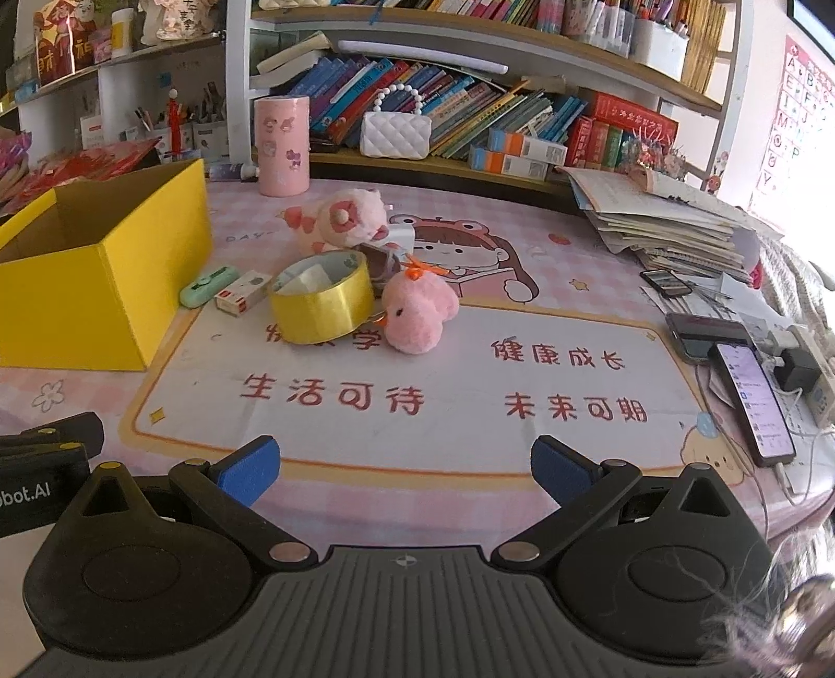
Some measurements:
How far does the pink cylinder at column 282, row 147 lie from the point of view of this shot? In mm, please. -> Approximately 525 millimetres
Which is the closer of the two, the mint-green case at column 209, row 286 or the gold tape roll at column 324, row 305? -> The gold tape roll
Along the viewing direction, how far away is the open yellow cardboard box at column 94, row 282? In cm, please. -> Approximately 21.3 centimetres
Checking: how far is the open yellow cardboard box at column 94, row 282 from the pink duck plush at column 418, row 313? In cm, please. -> Approximately 25.0 centimetres
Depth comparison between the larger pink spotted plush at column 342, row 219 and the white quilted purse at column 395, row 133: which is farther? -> The white quilted purse
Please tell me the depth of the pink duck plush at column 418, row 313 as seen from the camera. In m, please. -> Approximately 0.302 metres
